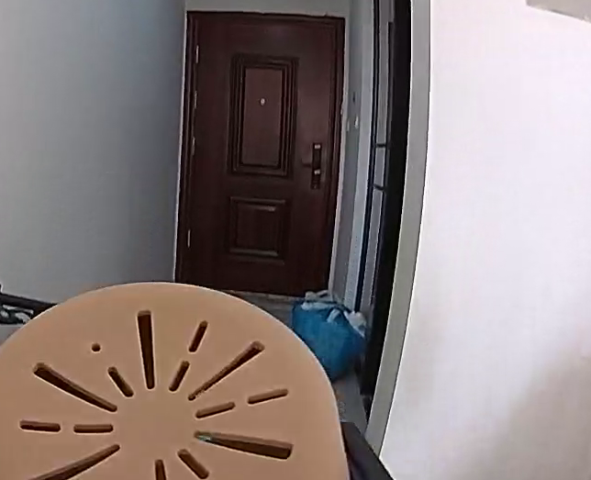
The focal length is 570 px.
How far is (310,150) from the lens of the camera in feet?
14.038

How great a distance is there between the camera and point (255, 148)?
4.281 meters

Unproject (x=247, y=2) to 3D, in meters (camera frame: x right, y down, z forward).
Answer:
(-0.287, -1.839, 4.119)

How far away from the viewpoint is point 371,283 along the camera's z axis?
119.02 inches

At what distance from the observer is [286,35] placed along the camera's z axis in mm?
4157

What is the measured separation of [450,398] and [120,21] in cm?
223.4

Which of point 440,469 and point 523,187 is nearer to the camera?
point 523,187

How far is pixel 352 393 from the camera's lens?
2760 millimetres

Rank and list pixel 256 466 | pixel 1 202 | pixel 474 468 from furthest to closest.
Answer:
pixel 474 468 > pixel 1 202 > pixel 256 466

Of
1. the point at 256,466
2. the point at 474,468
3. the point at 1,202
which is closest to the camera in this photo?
the point at 256,466

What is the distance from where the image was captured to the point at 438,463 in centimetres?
173.6

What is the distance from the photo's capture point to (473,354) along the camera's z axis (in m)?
1.677

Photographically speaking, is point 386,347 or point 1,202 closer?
point 1,202

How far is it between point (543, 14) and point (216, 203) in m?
3.171

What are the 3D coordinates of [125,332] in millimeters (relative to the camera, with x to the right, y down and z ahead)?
(-35, 19, 112)

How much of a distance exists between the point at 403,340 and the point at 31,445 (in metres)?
1.660

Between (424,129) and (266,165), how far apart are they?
273.1 centimetres

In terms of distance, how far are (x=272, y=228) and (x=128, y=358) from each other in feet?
13.959

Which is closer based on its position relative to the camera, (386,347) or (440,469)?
(440,469)

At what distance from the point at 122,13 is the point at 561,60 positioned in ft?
6.733

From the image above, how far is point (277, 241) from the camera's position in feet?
14.343

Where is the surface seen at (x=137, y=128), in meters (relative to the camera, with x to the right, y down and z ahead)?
(-0.858, -0.625, 3.011)

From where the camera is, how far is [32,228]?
180.9cm
